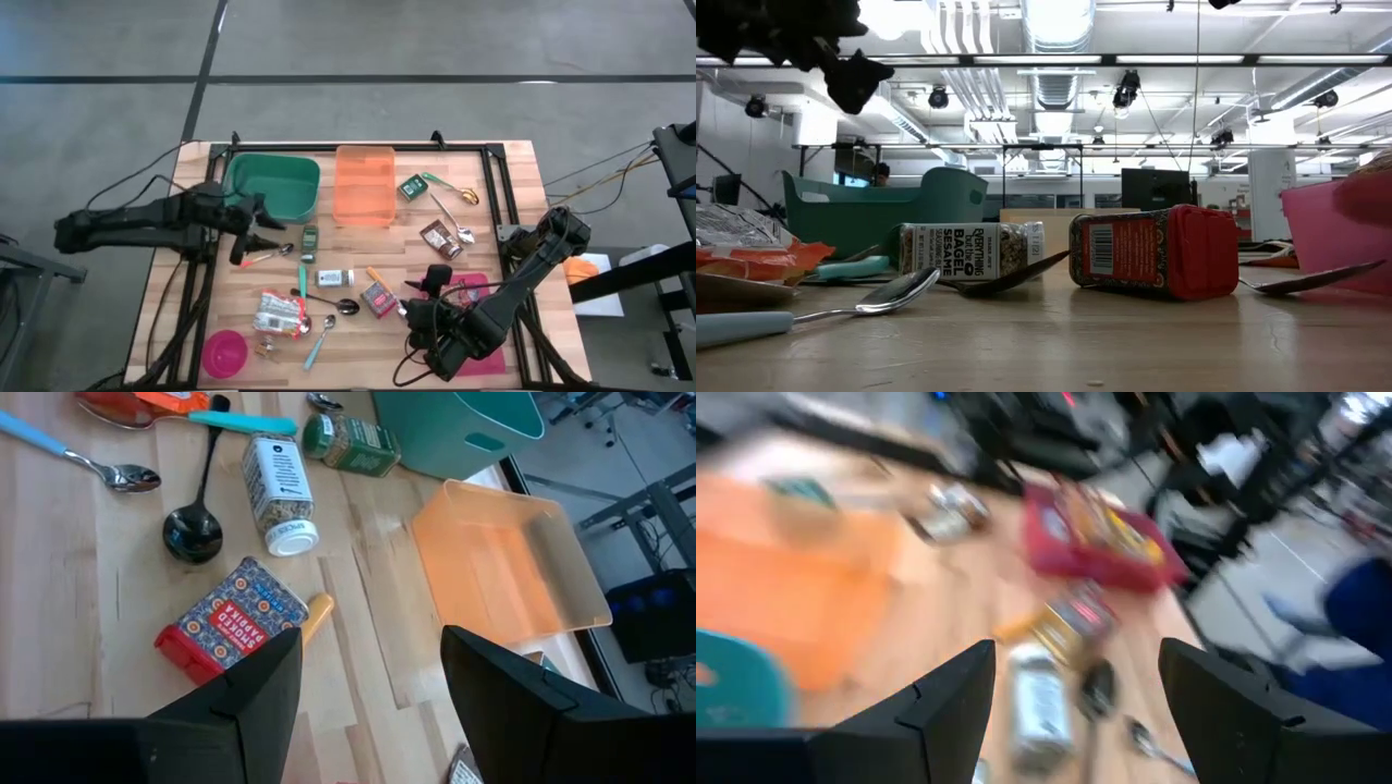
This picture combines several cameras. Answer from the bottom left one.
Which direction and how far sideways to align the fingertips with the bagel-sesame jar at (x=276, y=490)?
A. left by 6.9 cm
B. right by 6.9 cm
A.
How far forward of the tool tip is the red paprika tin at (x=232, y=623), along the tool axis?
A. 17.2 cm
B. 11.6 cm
B.
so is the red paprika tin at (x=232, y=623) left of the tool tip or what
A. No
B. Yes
B.
